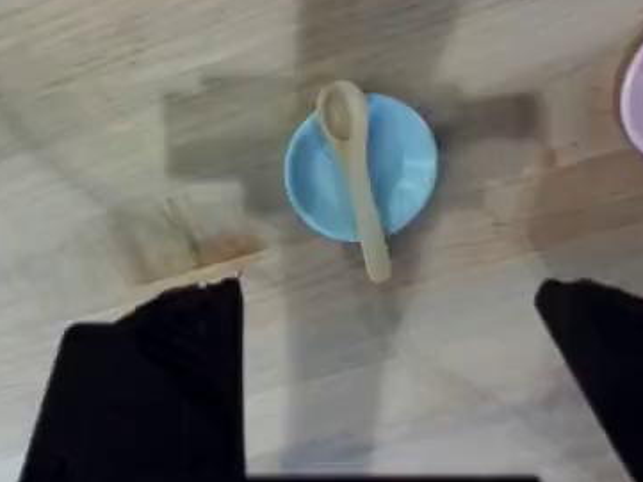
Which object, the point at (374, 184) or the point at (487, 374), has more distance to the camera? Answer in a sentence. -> The point at (487, 374), it's more distant.
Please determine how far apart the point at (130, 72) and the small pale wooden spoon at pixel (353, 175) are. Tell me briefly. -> Approximately 12.3 cm.
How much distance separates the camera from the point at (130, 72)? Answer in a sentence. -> It's about 31.7 cm away.
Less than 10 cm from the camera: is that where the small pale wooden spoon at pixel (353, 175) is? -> No.
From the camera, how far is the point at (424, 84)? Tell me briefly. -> Depth: 33.9 cm.
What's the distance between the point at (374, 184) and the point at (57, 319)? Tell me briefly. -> roughly 19.7 cm
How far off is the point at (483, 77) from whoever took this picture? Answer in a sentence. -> It's about 34.1 cm away.
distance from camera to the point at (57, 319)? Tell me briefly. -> Depth: 36.4 cm.
